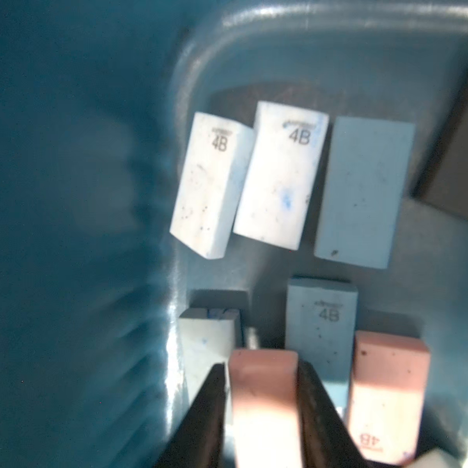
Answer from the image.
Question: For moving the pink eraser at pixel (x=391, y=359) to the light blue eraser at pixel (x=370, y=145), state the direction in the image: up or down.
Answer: Up.

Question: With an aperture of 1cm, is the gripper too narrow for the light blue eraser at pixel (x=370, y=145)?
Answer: Yes.

